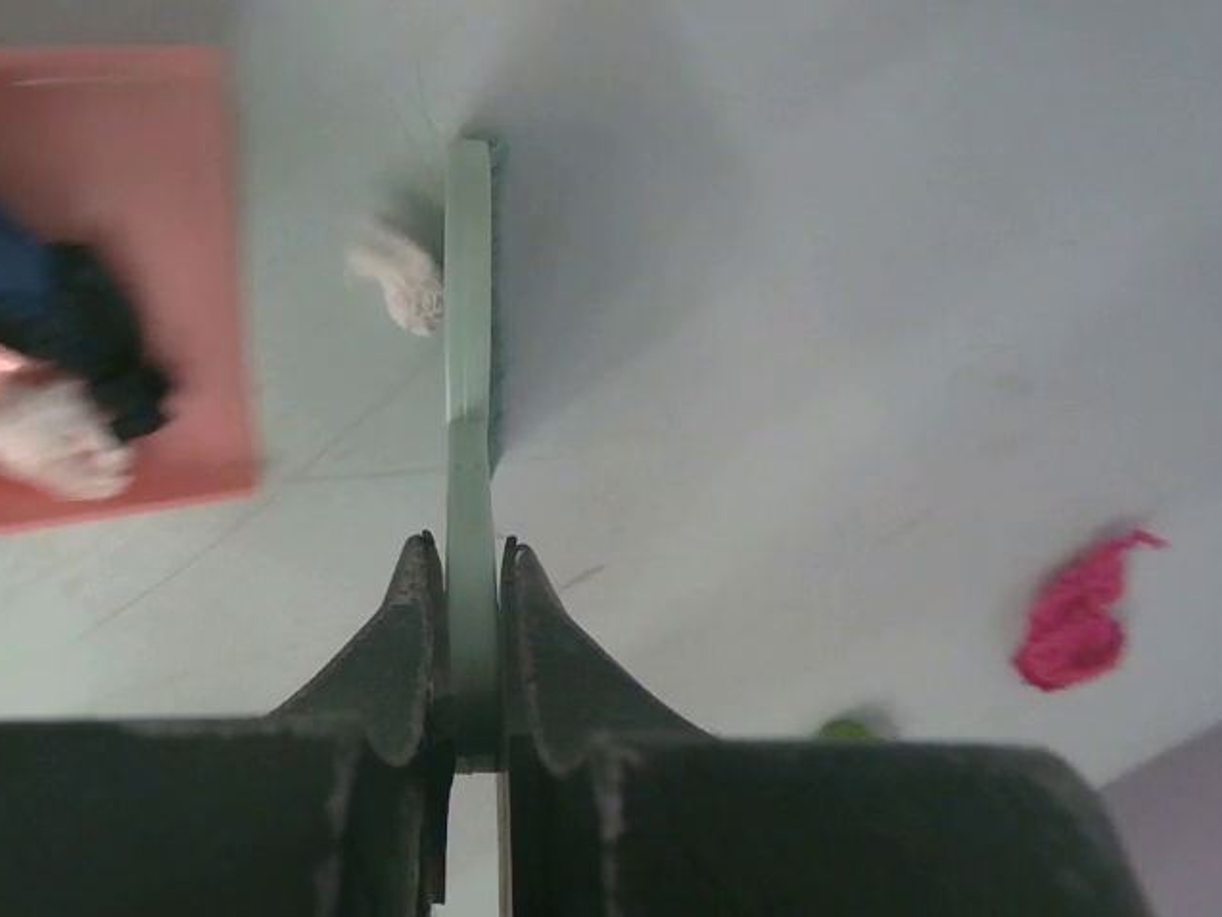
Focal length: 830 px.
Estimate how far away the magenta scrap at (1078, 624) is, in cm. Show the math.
Actual size ≈ 8.2 cm
Edges: (1051, 691), (1116, 531)
Size in the image = √((1116 − 1051)² + (691 − 531)²) = 173 px
Distance = focal length × actual size / size in the image = 830 × 8.2 / 173 = 39.3 cm
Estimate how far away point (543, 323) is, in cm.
28.7
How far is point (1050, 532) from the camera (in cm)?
36.1
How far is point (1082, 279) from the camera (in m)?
0.305
